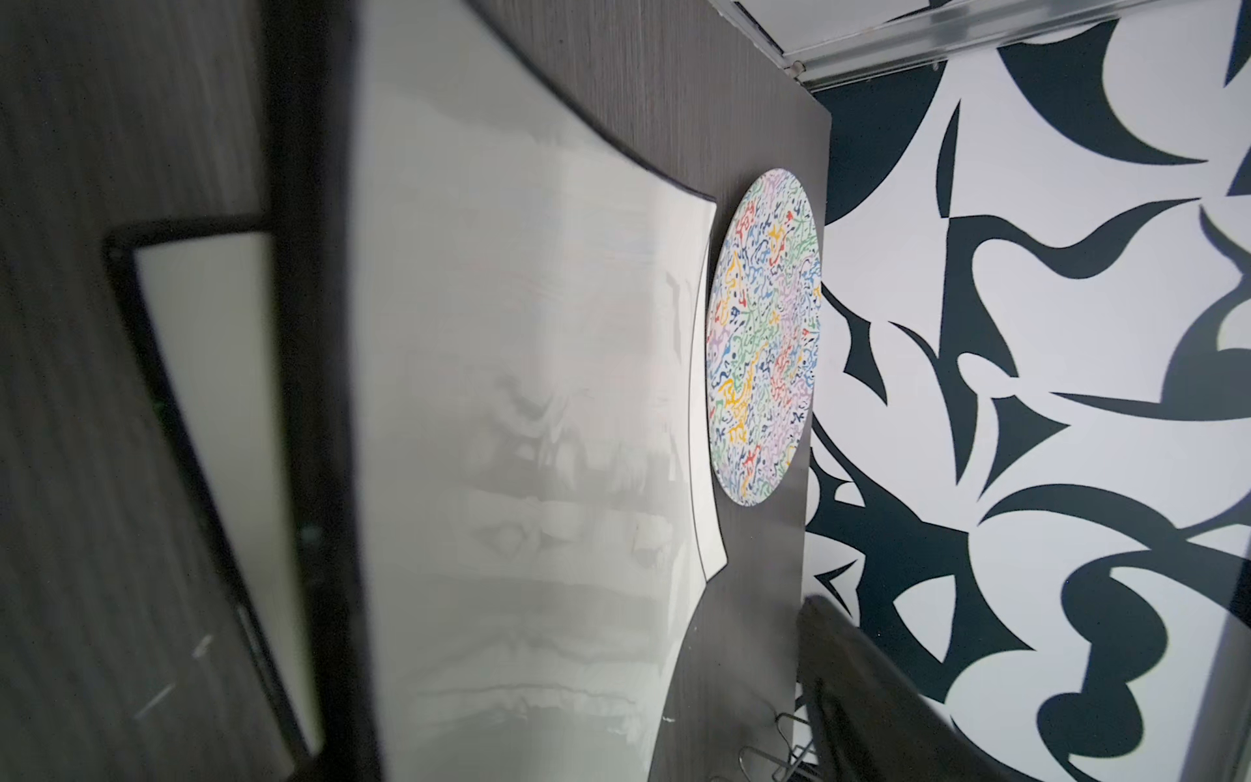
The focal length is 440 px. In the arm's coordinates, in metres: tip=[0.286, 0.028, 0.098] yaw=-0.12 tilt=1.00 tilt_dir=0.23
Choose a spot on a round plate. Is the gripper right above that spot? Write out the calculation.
Round plate: pixel (766, 283)
Where the gripper would land: (416, 516)
Gap right in the picture: about 0.285 m
Gap up in the picture: about 0.073 m
Picture right, in the arm's axes = (cos(yaw), sin(yaw)) = (cos(-0.12), sin(-0.12)) = (0.993, -0.120)
Picture up, in the arm's axes = (-sin(yaw), cos(yaw)) = (0.120, 0.993)
Move = gap right * picture right + gap up * picture up = 0.285 * (0.993, -0.120) + 0.073 * (0.120, 0.993) = (0.292, 0.038) m
Target = tip + move = (0.286, 0.028) + (0.292, 0.038) = (0.578, 0.066) m
Length of the move = sqrt(0.292^2 + 0.038^2) = 0.294 m
Lined up (within 0.02 m)? 0.294 >= 0.02, so no
